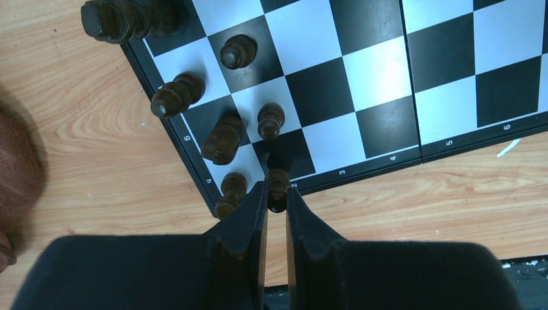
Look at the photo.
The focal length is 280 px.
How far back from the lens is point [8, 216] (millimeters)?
about 194mm
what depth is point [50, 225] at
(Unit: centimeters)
about 22.5cm
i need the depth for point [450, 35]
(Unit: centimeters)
about 13.8cm
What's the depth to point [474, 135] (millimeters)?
about 161mm
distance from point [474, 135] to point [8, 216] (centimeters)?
about 31.1cm
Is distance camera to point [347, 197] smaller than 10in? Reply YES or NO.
YES
